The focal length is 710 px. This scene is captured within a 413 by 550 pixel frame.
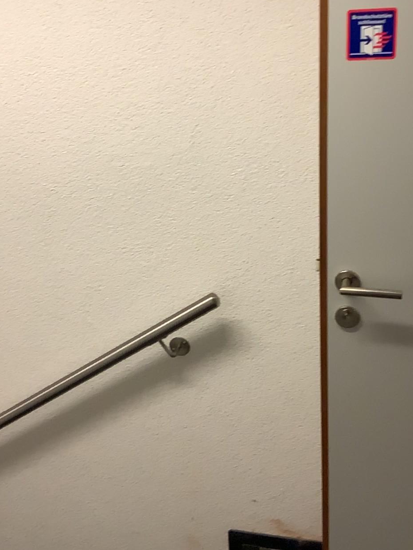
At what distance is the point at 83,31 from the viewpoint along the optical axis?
1704 mm

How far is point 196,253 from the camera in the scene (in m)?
1.88

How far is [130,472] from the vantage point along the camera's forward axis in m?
2.23

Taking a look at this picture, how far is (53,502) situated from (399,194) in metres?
1.58

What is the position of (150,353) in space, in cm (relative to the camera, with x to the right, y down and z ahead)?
(-16, 22, 203)

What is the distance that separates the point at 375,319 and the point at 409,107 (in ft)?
1.51

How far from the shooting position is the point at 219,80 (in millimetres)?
1681

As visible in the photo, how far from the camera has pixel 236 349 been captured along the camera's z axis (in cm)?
197

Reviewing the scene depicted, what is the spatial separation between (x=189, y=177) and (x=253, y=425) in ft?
2.46

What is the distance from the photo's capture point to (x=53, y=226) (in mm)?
1945

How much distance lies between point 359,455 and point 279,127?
2.63 feet

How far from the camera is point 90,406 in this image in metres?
2.17

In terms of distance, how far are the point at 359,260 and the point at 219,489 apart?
101cm

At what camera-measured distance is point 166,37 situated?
1.67m

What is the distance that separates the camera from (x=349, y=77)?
135 centimetres

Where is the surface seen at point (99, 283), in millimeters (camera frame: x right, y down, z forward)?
(-298, 23, 1984)

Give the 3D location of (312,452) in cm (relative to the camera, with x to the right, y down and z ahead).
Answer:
(29, 48, 194)
